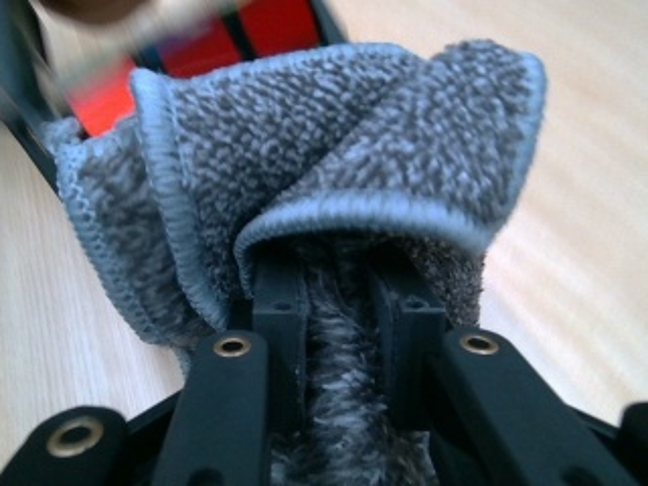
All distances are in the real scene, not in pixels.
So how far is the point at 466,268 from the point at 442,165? 1.0 inches
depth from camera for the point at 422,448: 3.2 inches
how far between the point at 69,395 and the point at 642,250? 10.0 inches
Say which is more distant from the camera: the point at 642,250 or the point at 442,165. The point at 642,250
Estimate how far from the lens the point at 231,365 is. 2.5 inches
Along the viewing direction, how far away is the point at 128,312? 3.6 inches
